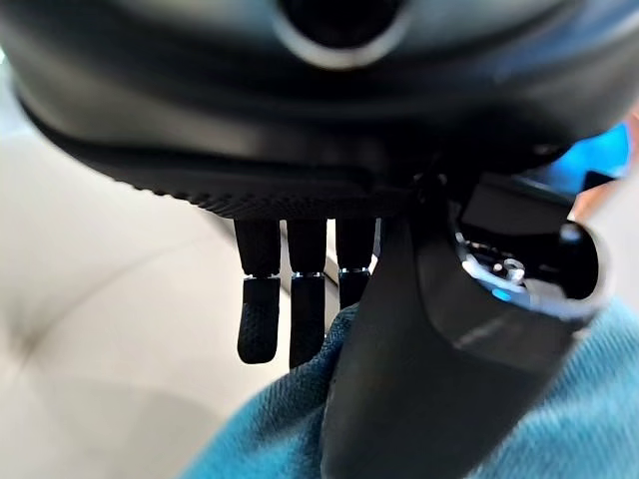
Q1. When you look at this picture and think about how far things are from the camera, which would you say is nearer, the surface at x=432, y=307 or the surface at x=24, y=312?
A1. surface at x=432, y=307

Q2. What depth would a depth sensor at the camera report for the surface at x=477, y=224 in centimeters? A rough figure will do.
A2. 6

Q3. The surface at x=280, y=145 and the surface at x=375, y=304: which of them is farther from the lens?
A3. surface at x=375, y=304

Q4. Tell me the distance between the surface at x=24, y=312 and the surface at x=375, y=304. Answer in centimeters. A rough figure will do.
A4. 33

